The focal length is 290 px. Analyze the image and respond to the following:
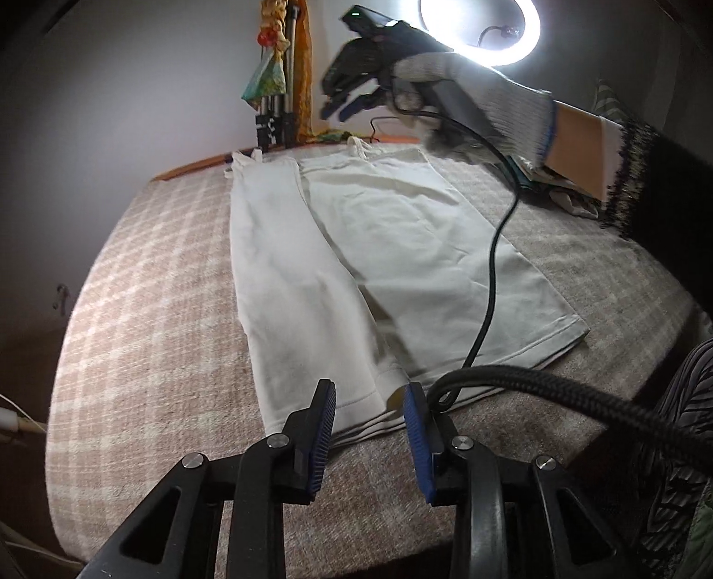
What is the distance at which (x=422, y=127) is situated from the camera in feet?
0.652

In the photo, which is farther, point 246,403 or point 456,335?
point 456,335

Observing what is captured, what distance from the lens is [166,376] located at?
0.532 ft

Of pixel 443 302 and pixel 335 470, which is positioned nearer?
pixel 335 470

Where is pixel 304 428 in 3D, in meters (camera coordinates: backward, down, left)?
(-0.082, 0.044, 0.017)

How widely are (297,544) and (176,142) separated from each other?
0.631 m

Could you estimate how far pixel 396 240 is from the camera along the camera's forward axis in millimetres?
263

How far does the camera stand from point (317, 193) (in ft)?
1.067

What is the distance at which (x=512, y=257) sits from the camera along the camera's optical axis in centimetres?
24.7

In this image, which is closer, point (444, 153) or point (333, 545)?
point (333, 545)

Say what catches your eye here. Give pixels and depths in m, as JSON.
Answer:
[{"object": "pink-and-white checked blanket", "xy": [145, 289], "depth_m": 0.220}, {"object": "grey knit glove", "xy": [473, 94], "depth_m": 0.160}]

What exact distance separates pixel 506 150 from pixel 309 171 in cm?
26.7

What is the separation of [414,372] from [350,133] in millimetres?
515

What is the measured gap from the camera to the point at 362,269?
9.19 inches

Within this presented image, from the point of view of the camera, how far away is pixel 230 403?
15.3 cm

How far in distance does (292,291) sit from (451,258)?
0.143 meters

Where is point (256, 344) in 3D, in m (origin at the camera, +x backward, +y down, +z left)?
(-0.176, 0.035, 0.066)

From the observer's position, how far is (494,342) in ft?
0.608
